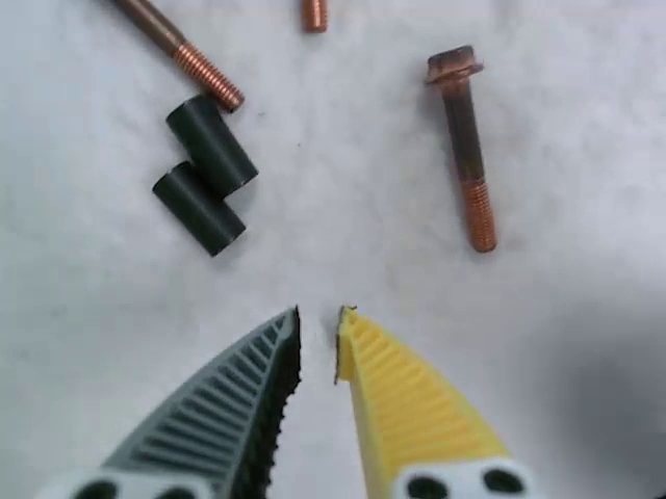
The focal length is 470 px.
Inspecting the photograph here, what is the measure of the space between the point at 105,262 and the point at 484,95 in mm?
168

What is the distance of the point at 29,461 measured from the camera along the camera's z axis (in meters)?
0.229

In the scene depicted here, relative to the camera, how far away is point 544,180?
18.4cm

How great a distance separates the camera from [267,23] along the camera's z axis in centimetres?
17.4

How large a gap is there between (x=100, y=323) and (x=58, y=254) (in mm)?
35

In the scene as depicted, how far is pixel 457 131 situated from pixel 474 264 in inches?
2.18

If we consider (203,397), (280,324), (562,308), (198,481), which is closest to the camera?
(198,481)

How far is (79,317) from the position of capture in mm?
208

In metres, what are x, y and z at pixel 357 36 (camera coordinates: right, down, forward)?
(0.008, -0.079, 0.174)

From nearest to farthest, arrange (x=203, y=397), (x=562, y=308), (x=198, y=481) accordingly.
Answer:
(x=198, y=481) < (x=203, y=397) < (x=562, y=308)

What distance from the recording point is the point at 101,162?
0.190 metres

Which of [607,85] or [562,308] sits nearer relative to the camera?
[607,85]

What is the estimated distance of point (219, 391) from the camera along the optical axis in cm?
9.9

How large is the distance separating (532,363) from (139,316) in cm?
17.2

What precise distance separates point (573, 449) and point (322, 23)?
21.0 cm

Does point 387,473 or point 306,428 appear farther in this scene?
point 306,428

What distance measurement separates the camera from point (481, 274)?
0.195m

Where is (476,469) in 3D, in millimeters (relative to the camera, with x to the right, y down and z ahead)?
(22, 35, 75)

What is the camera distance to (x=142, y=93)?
0.599ft

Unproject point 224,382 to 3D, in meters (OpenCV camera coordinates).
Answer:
(-0.024, 0.029, 0.102)

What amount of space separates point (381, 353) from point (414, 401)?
0.018 meters

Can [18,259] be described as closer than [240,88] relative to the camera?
No

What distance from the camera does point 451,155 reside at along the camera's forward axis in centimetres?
18.4
